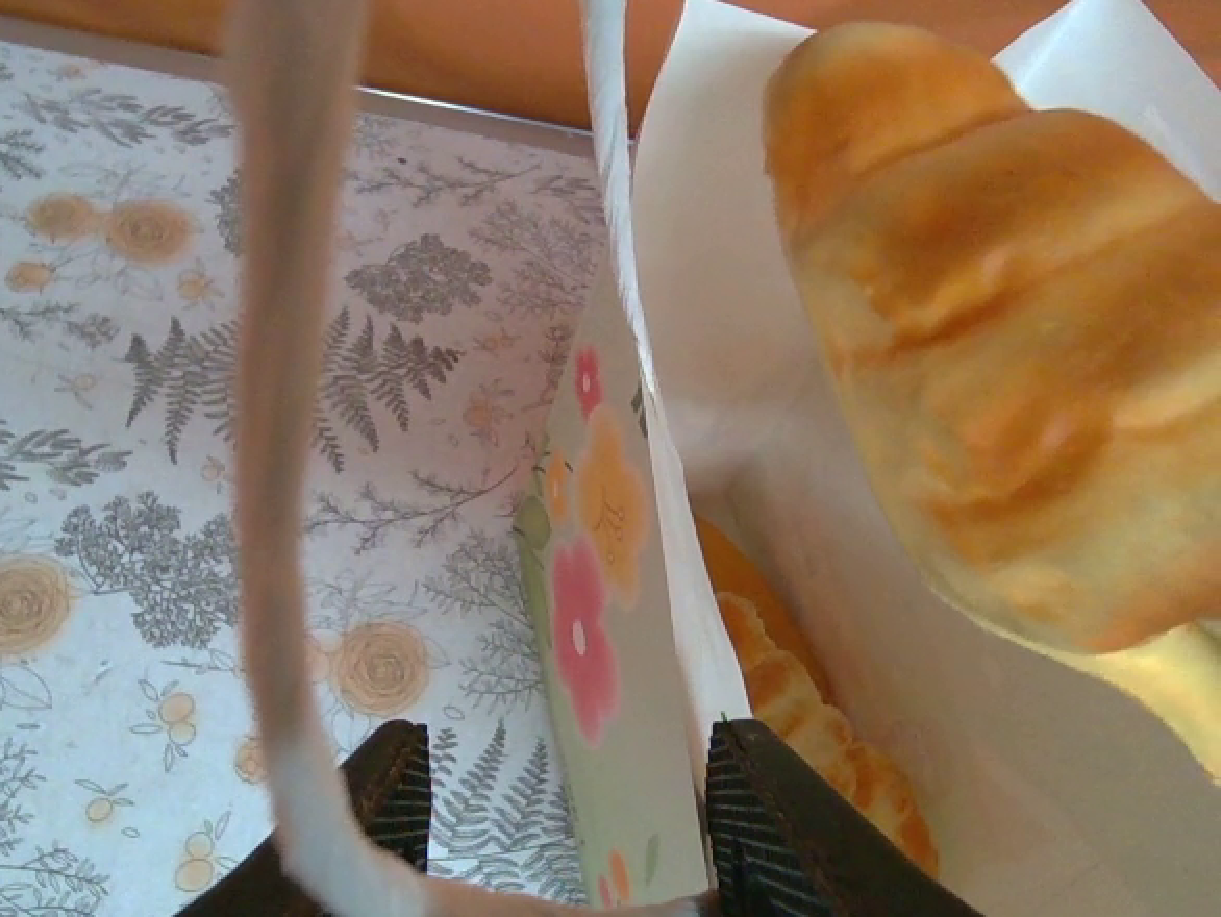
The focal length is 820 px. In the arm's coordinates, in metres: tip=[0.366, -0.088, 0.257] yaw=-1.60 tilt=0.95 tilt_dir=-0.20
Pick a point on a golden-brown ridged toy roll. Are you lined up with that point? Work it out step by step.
Golden-brown ridged toy roll: at (1013, 334)
Going straight down, the gripper lands at: (424, 850)
Error right in the image ≈ 0.059 m
Error up in the image ≈ 0.055 m
Image right, in the arm's axes = (cos(yaw), sin(yaw)) = (cos(-1.60), sin(-1.60)) = (-0.029, -1.000)
Image up, in the arm's axes = (-sin(yaw), cos(yaw)) = (1.000, -0.029)
Move = error right · image right + error up · image up = 0.059 · (-0.029, -1.000) + 0.055 · (1.000, -0.029) = (0.053, -0.061) m
Target = tip + move = (0.366, -0.088) + (0.053, -0.061) = (0.419, -0.149) m
Distance to move = √(0.053² + (-0.061)²) = 0.081 m
Lined up (within 0.02 m)? 0.081 ≥ 0.02, so no
